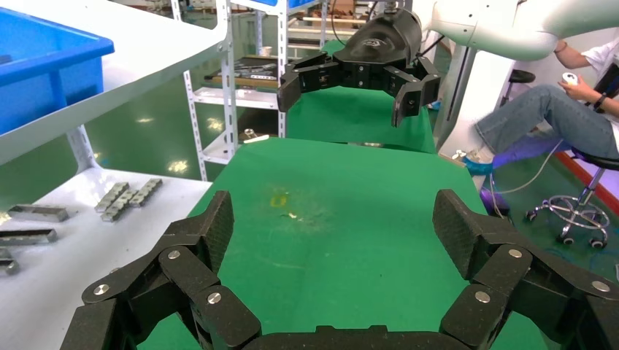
(1) How far away from the viewer does the point at [164, 50] sit?
Solution: 555 millimeters
(2) If I'm looking through this camera, how far away is the point at [504, 192]?
Solution: 2163 millimeters
(3) Identify whichever of the point at [308, 204] and the point at [563, 169] lies farther from the camera.
Solution: the point at [563, 169]
(4) How far from the camera would you say the point at [305, 200] is?
Solution: 671 millimeters
(5) Next, the distance between the point at [308, 204] and the point at [164, 50].
Solution: 390 millimeters
(6) Tell me the distance between the point at [410, 138] and the point at [305, 200].
Solution: 847 millimeters
(7) Could you estimate how far the point at [85, 47] is from the camera?
Solution: 337 millimeters
